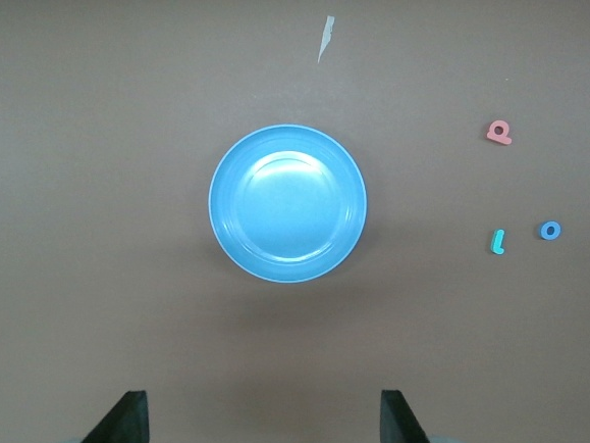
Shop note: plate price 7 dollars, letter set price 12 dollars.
### pointing at the blue plate located at column 287, row 203: required horizontal and vertical move
A rough figure will do.
Move 1 cm to the right and 9 cm up.

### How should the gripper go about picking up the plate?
Pinch it gently by the rim and keep it level.

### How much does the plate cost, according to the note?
7 dollars

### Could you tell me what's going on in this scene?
A shiny blue plate sits on a plain grey-brown surface, with three small letter-shaped pieces in pink, turquoise and blue off to the right. A thin pale sliver lies above the plate, and two dark gripper fingers poke in at the bottom edge.

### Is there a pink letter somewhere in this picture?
Yes, there is.

